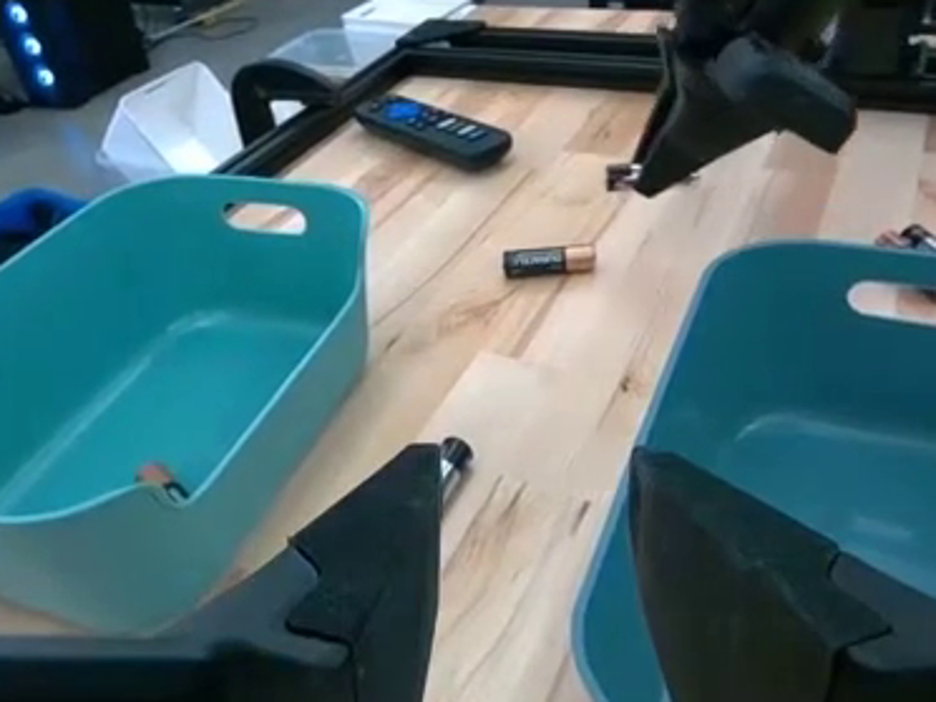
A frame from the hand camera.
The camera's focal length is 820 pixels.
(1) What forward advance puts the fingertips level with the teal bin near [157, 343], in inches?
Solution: About 11.8 inches.
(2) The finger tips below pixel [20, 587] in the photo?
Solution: No.
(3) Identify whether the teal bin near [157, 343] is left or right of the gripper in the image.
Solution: Left for the teal bin near [157, 343].
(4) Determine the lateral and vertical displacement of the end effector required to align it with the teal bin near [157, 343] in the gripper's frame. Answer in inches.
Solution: Aligning the claw with the teal bin near [157, 343] in the gripper's own frame takes 6.7 inches to the left and 3.4 inches down.
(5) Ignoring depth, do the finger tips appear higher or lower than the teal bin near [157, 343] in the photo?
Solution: The finger tips are lower in the photo.
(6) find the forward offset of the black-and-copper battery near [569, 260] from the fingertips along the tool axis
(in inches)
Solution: About 13.0 inches, forward only.
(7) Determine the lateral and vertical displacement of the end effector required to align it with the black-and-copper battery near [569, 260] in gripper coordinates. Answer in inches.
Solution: You'd move 1.8 inches to the right and 2.0 inches down.
